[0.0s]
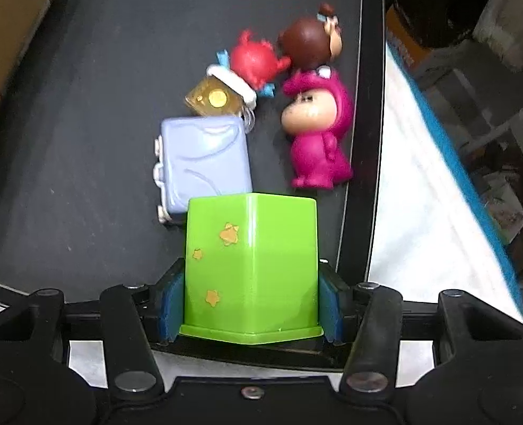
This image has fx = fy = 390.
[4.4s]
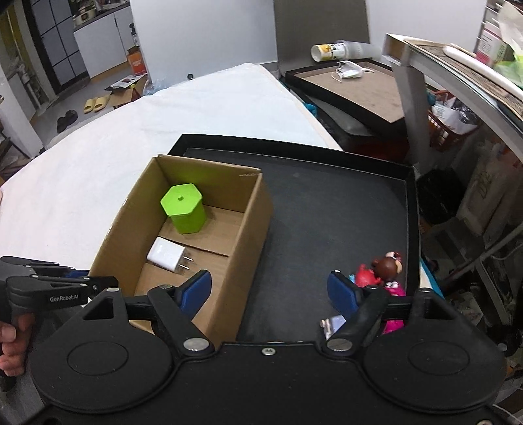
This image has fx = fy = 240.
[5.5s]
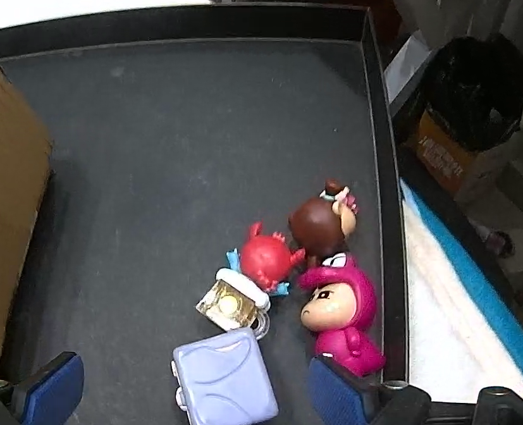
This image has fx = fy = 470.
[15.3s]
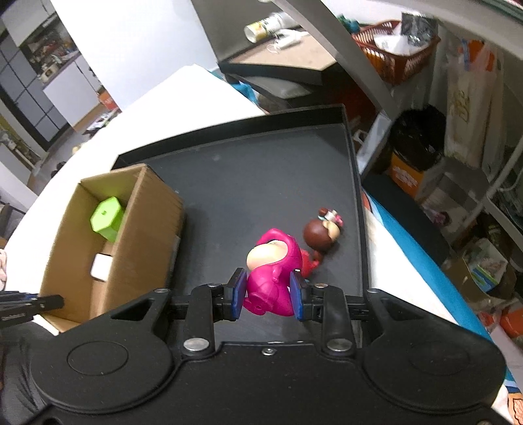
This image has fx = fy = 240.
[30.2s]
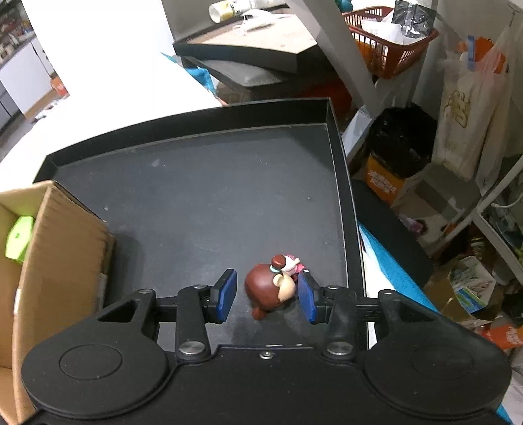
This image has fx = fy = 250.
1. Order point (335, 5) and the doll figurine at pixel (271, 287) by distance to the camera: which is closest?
The doll figurine at pixel (271, 287)
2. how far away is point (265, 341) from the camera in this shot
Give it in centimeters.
17.2 centimeters
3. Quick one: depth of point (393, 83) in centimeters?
42.0 centimeters
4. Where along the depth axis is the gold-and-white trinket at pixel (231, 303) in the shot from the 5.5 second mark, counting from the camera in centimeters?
24.3 centimeters
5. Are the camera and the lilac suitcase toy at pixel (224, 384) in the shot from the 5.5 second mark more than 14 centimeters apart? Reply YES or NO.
YES
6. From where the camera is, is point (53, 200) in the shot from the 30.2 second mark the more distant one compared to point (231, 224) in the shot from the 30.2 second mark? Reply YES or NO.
NO
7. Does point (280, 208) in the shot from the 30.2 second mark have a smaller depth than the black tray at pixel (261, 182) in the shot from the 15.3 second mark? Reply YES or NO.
YES
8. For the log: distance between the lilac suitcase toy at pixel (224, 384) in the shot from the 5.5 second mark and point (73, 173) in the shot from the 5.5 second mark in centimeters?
18.8 centimeters
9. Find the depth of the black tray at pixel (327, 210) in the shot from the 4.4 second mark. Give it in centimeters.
36.4 centimeters
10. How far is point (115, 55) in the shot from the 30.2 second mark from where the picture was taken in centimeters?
112.5 centimeters
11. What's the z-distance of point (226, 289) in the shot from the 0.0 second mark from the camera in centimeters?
11.8 centimeters
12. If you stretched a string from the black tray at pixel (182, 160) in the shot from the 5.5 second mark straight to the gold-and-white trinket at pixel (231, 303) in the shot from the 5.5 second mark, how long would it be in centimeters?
11.3 centimeters
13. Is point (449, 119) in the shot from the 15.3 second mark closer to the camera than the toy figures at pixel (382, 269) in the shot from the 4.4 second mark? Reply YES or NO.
NO
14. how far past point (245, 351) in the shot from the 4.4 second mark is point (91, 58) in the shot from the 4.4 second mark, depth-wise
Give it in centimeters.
164.3 centimeters
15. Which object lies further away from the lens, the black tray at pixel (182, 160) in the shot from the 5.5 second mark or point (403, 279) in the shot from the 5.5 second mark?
The black tray at pixel (182, 160) in the shot from the 5.5 second mark
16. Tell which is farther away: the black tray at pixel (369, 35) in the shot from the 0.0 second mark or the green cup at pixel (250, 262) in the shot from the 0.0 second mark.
The black tray
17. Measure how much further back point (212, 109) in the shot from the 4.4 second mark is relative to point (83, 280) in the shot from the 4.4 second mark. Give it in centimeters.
34.5 centimeters
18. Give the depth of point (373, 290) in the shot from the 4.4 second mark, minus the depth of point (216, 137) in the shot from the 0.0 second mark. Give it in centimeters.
-9.2 centimeters
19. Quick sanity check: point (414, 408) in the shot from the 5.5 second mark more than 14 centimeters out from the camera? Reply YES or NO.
NO
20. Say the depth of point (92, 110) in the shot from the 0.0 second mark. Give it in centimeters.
21.5 centimeters
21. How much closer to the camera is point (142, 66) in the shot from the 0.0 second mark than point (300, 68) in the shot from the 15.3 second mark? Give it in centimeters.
18.4 centimeters
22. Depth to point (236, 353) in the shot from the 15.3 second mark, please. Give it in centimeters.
5.4 centimeters
